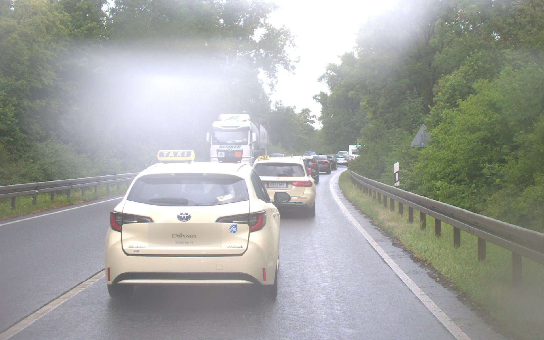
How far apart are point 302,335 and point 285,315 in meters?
1.06

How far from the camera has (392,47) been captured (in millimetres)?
54498

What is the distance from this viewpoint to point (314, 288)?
11096mm

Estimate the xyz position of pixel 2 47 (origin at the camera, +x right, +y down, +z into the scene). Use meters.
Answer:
(-9.90, -4.35, 35.84)

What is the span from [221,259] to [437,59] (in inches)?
1728

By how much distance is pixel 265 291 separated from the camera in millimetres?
9318

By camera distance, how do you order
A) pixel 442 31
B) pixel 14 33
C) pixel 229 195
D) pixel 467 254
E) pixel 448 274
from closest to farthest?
1. pixel 229 195
2. pixel 448 274
3. pixel 467 254
4. pixel 14 33
5. pixel 442 31

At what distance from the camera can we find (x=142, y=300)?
937cm

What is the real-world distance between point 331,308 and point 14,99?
28024mm

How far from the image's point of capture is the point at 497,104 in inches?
998

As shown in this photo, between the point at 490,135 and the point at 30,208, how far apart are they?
1215cm

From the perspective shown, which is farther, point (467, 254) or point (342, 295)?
point (467, 254)

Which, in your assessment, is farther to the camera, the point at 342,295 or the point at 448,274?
the point at 448,274

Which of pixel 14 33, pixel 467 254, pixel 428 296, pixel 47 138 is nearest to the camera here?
pixel 428 296

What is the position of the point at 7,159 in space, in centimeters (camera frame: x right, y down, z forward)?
(-776, -21, 2874)

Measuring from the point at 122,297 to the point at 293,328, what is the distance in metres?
1.89

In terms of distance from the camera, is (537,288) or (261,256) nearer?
(261,256)

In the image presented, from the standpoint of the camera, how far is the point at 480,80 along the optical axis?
3190 cm

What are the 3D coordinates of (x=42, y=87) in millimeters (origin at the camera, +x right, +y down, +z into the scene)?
(-9221, -3166, 39335)

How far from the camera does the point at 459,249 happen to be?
14.7 meters

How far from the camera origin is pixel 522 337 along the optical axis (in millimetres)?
7946

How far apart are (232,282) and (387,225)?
465 inches

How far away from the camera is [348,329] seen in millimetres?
8610
